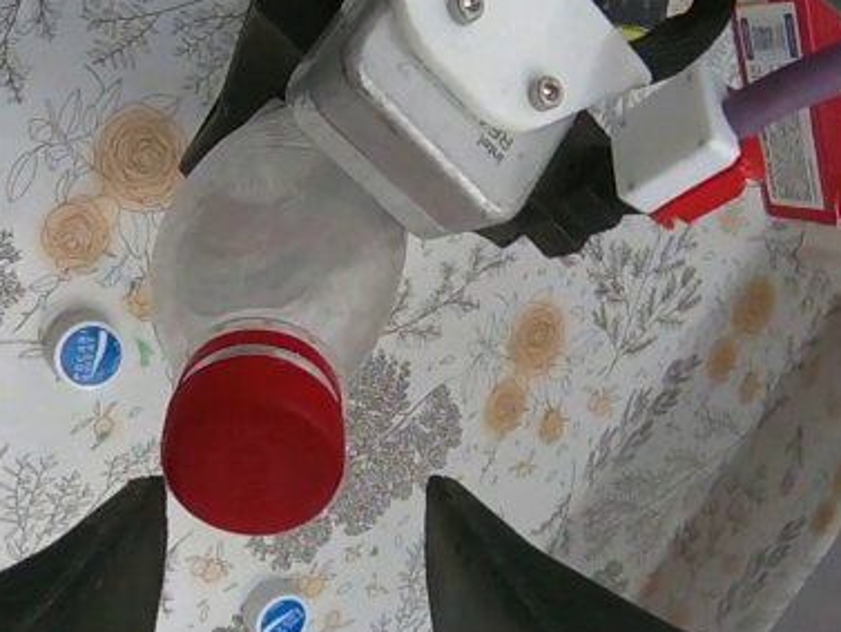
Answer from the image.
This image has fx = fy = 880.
Which half of the photo would a careless crop have to discard to lose the red cap near <253, 432>, right or left?
[A] left
[B] right
Answer:
A
Which half of the frame is the better place to drop a tool that must not touch the bottle near <279, 262>, left or right?
[A] right
[B] left
Answer:
A
Is the right half of the image free of the bottle near <279, 262>?
[A] no
[B] yes
Answer:
B
Under the convention that brightness falls off with distance from the lens in a depth image, which object shows up more brightly, the bottle near <279, 262> or the blue-white cap near <85, 347>?
[A] the bottle
[B] the blue-white cap
Answer:
A
Would the blue-white cap near <85, 347> mostly fit inside a crop of the image's right half?
[A] yes
[B] no
Answer:
B
Would the left-right distance between the red cap near <253, 432> and the blue-white cap near <85, 347> start shrinking if the red cap near <253, 432> rolled toward the right of the picture?
[A] yes
[B] no
Answer:
B
